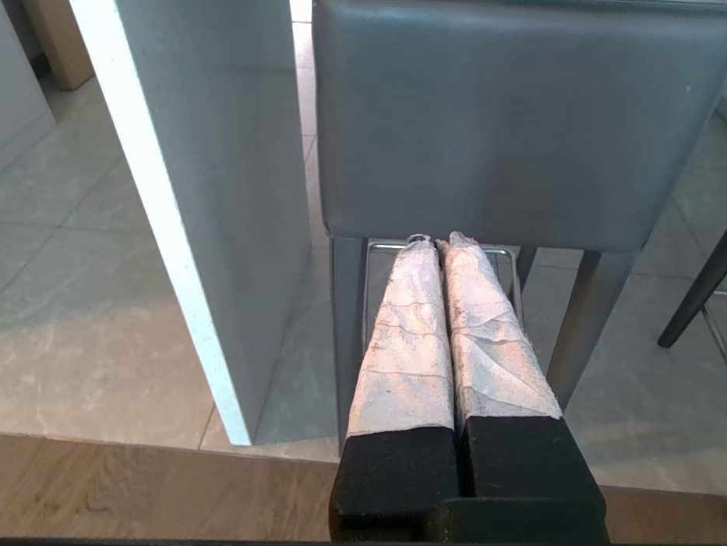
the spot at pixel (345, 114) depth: 467 mm
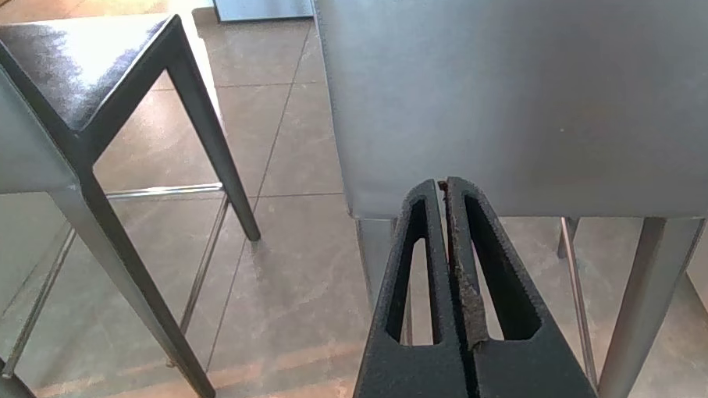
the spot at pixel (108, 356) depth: 1040 mm
